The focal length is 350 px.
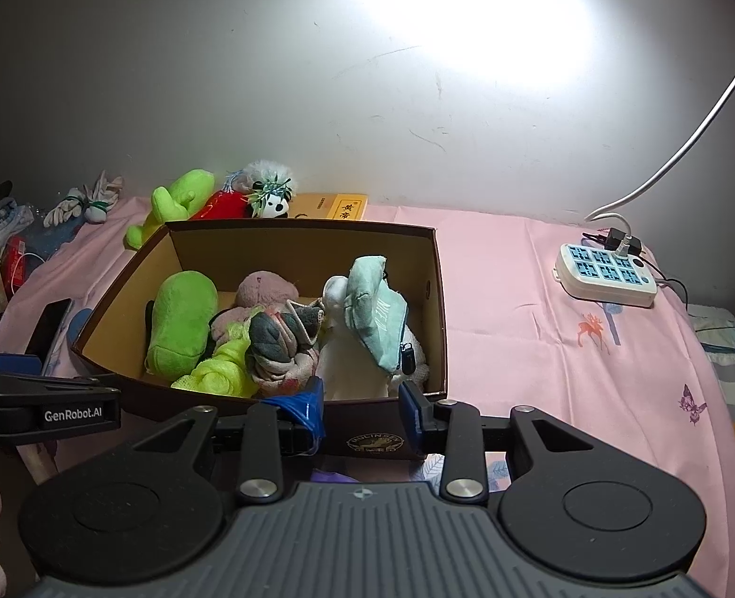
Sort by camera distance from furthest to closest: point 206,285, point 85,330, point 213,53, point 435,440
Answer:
point 213,53, point 206,285, point 85,330, point 435,440

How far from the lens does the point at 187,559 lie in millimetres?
35

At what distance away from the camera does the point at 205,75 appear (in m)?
0.47

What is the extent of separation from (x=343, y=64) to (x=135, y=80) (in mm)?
410

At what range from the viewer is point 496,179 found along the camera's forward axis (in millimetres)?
545

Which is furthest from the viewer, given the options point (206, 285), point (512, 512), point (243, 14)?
point (243, 14)

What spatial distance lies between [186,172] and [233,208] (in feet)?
0.66

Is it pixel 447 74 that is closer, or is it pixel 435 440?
pixel 435 440

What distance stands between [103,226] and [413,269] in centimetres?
62.6

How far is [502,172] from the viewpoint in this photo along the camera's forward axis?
0.54 m

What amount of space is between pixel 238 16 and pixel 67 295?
0.54 m

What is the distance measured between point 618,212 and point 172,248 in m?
0.74

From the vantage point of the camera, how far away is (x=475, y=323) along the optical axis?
1.320ft

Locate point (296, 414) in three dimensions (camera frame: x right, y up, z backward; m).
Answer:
(-0.020, -0.033, -0.096)

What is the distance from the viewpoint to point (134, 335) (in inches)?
12.68

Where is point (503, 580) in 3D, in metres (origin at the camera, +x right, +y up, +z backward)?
(0.019, -0.039, -0.034)

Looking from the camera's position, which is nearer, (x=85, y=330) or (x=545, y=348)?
(x=85, y=330)

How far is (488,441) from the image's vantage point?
86 mm

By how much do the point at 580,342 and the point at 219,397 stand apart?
0.38 m

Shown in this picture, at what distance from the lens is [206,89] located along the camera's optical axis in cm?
48.7

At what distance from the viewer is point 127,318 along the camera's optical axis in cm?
31.0

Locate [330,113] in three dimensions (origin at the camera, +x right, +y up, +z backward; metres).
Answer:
(-0.058, 0.298, -0.508)
